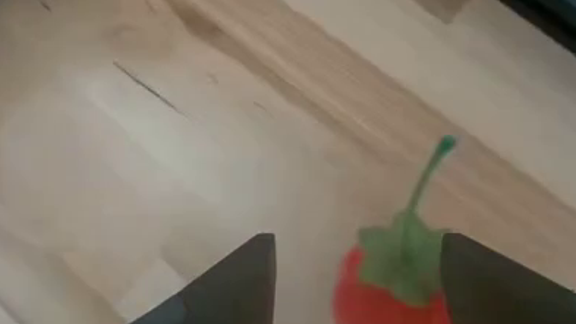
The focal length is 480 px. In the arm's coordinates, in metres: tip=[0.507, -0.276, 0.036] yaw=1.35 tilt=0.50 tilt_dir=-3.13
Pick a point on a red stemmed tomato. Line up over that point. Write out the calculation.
Red stemmed tomato: at (394, 313)
Going straight down, the gripper lands at: (368, 243)
Offset right in the image ≈ 0.007 m
Offset up in the image ≈ -0.017 m
Image right, in the arm's axes = (cos(yaw), sin(yaw)) = (cos(1.35), sin(1.35)) = (0.219, 0.976)
Image up, in the arm's axes = (-sin(yaw), cos(yaw)) = (-0.976, 0.219)
Move = offset right × image right + offset up × image up = 0.007 × (0.219, 0.976) + (-0.017) × (-0.976, 0.219) = (0.018, 0.003) m
Target = tip + move = (0.507, -0.276) + (0.018, 0.003) = (0.525, -0.273) m
Length of the move = √(0.018² + 0.003²) = 0.018 m
Already lined up (within 0.02 m)? 0.018 < 0.02, so yes
